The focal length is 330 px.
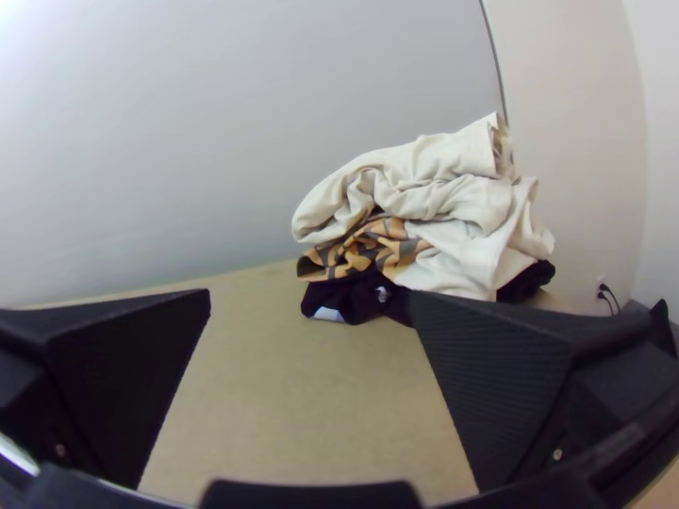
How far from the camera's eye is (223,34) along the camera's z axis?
466mm

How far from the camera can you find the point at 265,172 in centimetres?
57.0

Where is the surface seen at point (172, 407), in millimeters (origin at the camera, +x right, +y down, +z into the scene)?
(-155, 153, 256)

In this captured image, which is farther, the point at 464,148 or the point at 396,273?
the point at 396,273

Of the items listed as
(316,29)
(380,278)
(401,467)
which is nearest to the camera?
(401,467)

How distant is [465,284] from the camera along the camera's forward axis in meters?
0.256

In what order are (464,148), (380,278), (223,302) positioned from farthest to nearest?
(223,302) → (380,278) → (464,148)

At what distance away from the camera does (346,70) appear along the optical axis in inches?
21.35

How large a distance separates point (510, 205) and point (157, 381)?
279 mm

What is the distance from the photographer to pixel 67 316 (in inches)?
1.95

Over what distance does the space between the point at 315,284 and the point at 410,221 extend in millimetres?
140

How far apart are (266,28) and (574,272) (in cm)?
113.2

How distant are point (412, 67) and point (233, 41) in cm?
35.9

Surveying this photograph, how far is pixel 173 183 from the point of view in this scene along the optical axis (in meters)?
0.535

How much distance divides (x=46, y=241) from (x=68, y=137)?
241 mm

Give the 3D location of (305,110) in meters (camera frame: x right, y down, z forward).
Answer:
(-0.061, -0.263, 0.551)

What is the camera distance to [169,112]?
0.491 m

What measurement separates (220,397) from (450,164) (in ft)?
1.001

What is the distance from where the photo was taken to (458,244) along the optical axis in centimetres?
26.1

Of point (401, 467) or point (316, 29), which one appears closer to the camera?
point (401, 467)

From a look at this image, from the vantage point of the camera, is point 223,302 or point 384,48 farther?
point 384,48

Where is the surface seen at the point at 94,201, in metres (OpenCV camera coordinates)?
(-0.484, -0.092, 0.503)

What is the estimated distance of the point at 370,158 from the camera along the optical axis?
1.190ft
